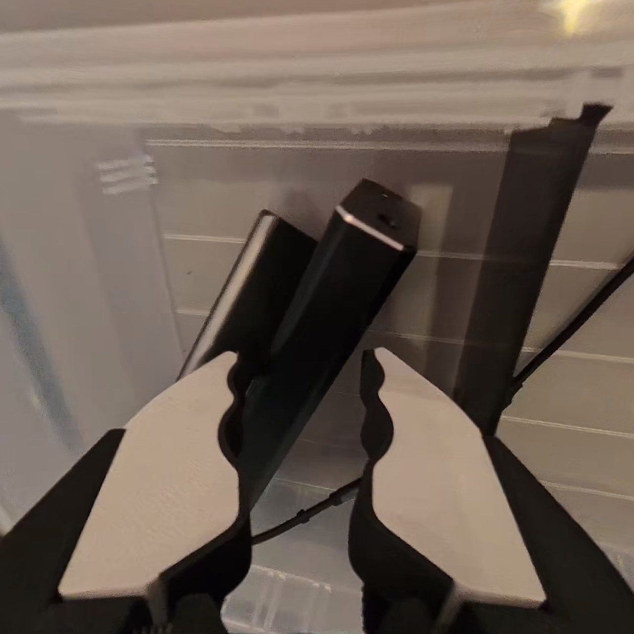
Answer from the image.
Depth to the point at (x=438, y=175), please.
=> around 5.9 in
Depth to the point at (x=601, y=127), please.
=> around 5.3 in
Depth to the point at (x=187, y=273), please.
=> around 7.4 in
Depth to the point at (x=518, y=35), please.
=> around 5.2 in
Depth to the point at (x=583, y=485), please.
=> around 7.2 in
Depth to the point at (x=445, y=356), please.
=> around 6.8 in
